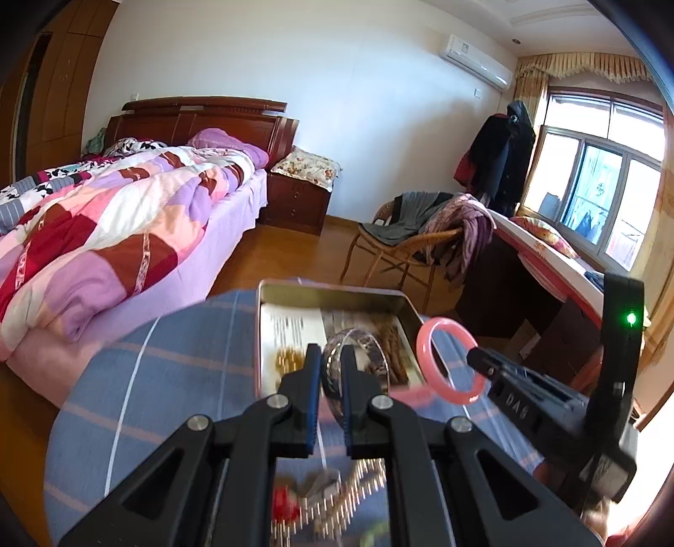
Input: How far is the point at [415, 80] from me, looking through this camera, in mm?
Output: 1721
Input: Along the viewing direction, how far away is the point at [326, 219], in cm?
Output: 240
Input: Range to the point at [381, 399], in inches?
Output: 3
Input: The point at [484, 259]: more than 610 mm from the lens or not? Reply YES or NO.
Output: YES.
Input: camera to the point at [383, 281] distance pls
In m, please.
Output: 1.71
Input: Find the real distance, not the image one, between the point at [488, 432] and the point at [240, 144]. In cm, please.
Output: 204
